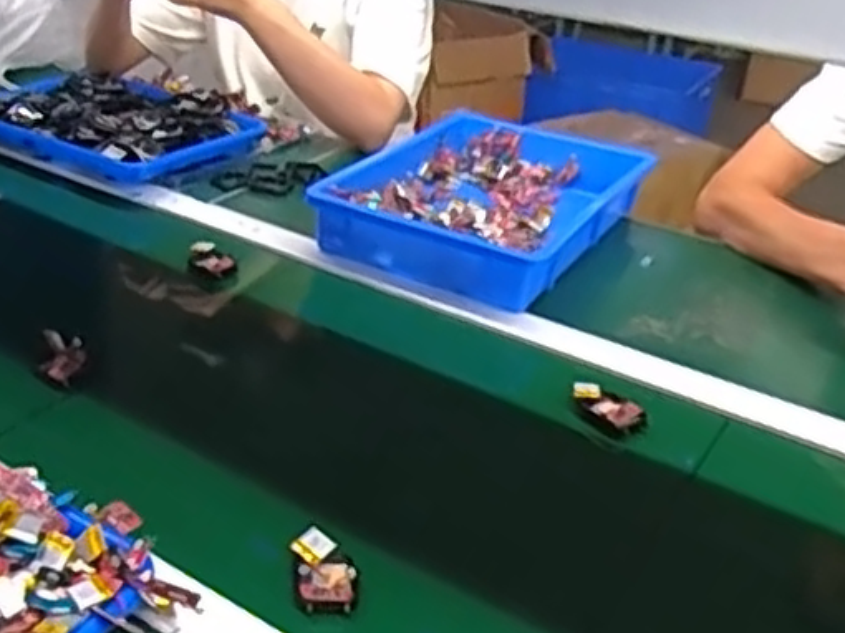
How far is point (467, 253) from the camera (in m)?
1.05
